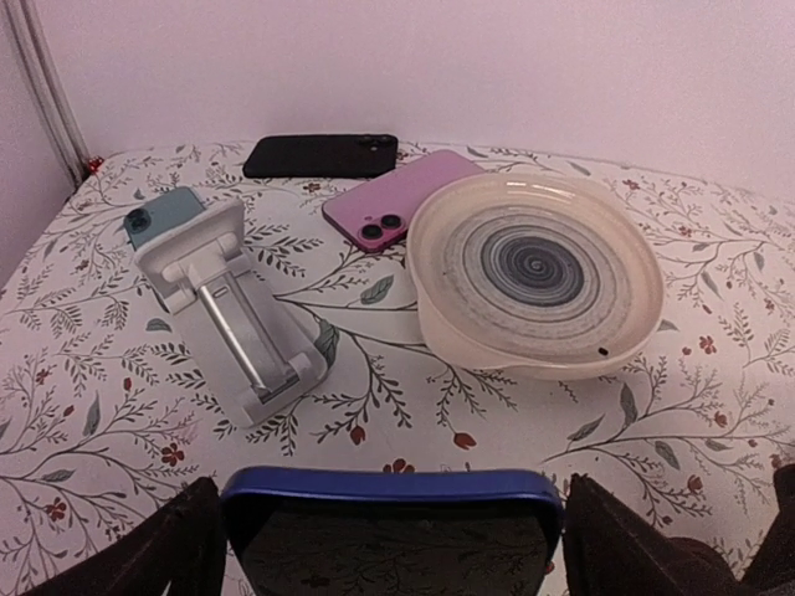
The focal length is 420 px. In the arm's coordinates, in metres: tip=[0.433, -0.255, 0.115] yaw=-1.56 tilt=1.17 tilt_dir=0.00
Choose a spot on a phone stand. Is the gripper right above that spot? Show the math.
Phone stand: at (257, 360)
Where the gripper would land: (394, 506)
Error right in the image ≈ -0.068 m
Error up in the image ≈ 0.088 m
Image right, in the arm's axes = (cos(yaw), sin(yaw)) = (cos(-1.56), sin(-1.56)) = (0.011, -1.000)
Image up, in the arm's axes = (-sin(yaw), cos(yaw)) = (1.000, 0.011)
Move = error right × image right + error up × image up = -0.068 × (0.011, -1.000) + 0.088 × (1.000, 0.011) = (0.087, 0.069) m
New position = tip + move = (0.433, -0.255) + (0.087, 0.069) = (0.520, -0.186) m
Distance to move = √(0.087² + 0.069²) = 0.111 m
Lined up (within 0.02 m)? 0.111 ≥ 0.02, so no
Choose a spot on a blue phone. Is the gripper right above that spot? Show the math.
Blue phone: at (307, 530)
Where the gripper would land: (394, 506)
Error right in the image ≈ -0.018 m
Error up in the image ≈ -0.010 m
Image right, in the arm's axes = (cos(yaw), sin(yaw)) = (cos(-1.56), sin(-1.56)) = (0.011, -1.000)
Image up, in the arm's axes = (-sin(yaw), cos(yaw)) = (1.000, 0.011)
Move = error right × image right + error up × image up = -0.018 × (0.011, -1.000) + (-0.010) × (1.000, 0.011) = (-0.010, 0.018) m
New position = tip + move = (0.433, -0.255) + (-0.010, 0.018) = (0.423, -0.237) m
Distance to move = √((-0.010)² + 0.018²) = 0.021 m
Lined up (within 0.02 m)? 0.021 ≥ 0.02, so no
